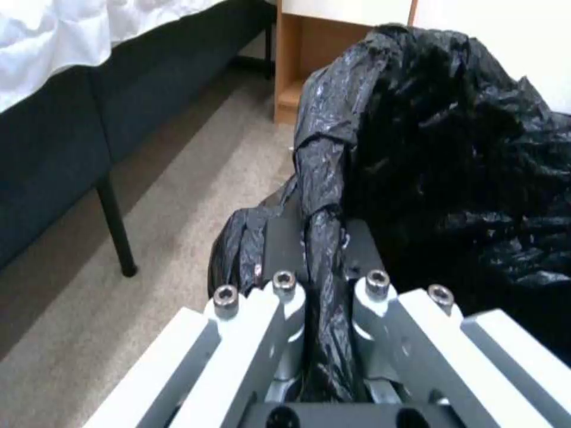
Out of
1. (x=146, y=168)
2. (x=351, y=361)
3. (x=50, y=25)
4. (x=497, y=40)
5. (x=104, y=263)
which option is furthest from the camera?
(x=497, y=40)

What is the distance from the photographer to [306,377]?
9.4cm

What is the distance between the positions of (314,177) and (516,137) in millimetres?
133

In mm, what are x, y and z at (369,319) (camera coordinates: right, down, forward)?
(26, 24, 87)

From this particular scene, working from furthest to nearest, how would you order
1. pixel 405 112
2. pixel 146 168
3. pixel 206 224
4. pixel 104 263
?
pixel 146 168 > pixel 206 224 > pixel 104 263 > pixel 405 112

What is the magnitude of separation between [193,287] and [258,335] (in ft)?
1.776

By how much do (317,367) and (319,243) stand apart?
0.097 feet

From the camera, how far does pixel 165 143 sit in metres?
0.907

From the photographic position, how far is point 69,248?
61.9 cm

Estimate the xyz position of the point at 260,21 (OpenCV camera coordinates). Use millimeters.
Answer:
(-83, -500, 1008)

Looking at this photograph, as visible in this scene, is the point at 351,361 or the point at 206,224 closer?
the point at 351,361

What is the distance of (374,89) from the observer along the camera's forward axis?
125mm

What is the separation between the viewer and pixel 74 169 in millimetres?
399

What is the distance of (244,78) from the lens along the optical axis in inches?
50.74

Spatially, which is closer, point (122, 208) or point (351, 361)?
point (351, 361)

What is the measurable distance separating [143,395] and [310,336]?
50 millimetres

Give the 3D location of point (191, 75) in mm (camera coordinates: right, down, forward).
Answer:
(-206, -229, 645)

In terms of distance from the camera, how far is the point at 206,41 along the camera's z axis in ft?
2.223

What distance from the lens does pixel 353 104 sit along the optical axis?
0.379 ft

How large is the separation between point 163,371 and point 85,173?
0.445 metres

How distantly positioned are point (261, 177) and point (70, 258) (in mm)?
467

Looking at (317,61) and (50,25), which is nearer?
(50,25)

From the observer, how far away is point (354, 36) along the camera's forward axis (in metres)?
1.122
